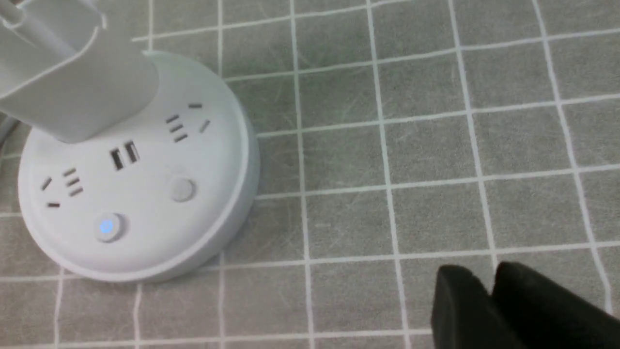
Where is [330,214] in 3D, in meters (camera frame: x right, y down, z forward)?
(0.012, 0.020, 0.245)

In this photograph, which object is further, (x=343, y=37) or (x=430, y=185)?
(x=343, y=37)

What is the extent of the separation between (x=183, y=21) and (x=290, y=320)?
0.675ft

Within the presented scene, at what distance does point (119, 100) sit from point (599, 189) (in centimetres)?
25.4

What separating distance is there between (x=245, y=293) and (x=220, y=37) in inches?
6.47

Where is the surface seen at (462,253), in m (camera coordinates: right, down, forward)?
(0.080, 0.039, 0.230)

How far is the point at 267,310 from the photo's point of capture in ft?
0.769

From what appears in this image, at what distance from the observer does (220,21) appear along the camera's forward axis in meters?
0.292

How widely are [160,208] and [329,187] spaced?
0.091m

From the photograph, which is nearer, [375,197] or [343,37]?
[375,197]

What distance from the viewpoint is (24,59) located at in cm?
21.6

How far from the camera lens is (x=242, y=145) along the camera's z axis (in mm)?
234

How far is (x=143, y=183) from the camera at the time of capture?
0.231 m

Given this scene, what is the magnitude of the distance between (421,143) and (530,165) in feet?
0.191

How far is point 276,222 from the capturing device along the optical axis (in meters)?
0.247

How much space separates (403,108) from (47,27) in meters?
0.188

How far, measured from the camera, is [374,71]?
0.266 m

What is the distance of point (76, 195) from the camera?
0.770 feet

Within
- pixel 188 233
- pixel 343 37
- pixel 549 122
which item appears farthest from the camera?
pixel 343 37

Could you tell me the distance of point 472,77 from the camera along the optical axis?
0.840 ft

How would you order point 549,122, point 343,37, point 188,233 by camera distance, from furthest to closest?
point 343,37
point 549,122
point 188,233

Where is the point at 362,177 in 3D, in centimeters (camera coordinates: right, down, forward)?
(3.0, -0.1, 24.8)

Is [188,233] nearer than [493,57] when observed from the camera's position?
Yes
